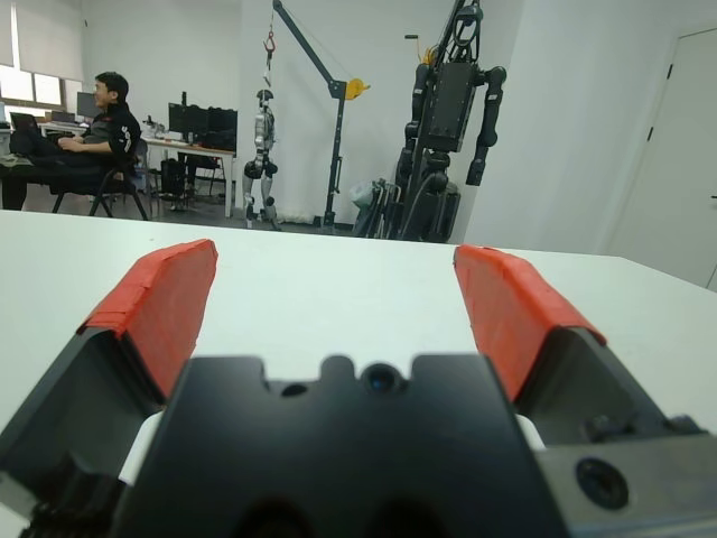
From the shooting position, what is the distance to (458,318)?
39.5 centimetres

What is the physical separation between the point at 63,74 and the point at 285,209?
2.707 metres

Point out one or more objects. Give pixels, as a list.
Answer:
- seated person (83, 140)

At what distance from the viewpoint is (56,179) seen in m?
2.141

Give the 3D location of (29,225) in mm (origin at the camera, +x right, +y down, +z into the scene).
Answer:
(-478, -87, 516)

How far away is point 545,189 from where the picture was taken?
311.6cm

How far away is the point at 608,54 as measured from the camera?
2.715 m

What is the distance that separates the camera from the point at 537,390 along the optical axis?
0.083m

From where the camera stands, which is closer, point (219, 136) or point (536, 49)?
point (536, 49)

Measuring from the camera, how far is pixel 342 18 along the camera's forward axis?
3.036 meters

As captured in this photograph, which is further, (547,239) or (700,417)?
(547,239)

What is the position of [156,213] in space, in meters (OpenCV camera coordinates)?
(-1.773, -0.668, 3.300)

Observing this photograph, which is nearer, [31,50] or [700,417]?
[700,417]

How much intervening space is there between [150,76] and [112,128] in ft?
5.315

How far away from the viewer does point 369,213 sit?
11.977ft

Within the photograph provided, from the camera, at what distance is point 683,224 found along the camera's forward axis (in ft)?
8.477

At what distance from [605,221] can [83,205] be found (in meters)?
4.559

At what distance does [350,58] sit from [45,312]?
3578 mm
